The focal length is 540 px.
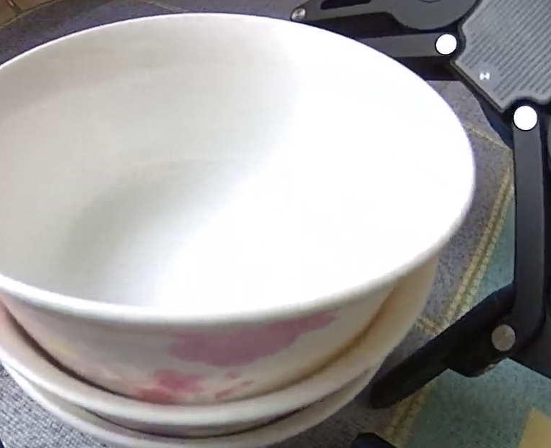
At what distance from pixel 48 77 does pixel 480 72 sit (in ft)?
0.425

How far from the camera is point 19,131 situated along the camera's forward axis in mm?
122

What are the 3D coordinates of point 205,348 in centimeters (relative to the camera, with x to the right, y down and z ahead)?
(-1.0, 1.7, 7.2)

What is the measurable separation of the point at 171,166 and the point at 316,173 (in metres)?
0.040

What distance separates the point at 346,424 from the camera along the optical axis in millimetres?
160

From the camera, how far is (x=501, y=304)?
140 mm

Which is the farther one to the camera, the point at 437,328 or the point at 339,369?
the point at 437,328

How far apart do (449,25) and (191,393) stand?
0.153 metres

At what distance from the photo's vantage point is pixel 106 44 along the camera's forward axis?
139 millimetres

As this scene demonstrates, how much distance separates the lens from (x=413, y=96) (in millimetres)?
120

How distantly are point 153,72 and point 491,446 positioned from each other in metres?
0.160

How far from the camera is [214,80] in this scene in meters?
0.149

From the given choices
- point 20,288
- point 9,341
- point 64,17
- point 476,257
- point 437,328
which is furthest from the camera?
point 64,17

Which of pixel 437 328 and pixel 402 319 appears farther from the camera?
pixel 437 328

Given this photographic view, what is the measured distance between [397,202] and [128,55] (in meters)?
0.083

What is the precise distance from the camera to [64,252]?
0.126 m

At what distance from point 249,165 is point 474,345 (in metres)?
0.082

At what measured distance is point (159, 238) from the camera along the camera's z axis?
14.1 cm

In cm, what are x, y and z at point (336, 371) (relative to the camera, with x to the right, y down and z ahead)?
(1.1, 2.6, 9.3)

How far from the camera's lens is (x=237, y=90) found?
0.488 feet

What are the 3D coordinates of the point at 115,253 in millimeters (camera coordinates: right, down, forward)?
(-41, 7, 135)

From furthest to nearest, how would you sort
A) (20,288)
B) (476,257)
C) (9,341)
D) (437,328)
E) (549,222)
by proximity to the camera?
(476,257), (437,328), (549,222), (9,341), (20,288)

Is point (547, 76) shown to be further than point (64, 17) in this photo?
No
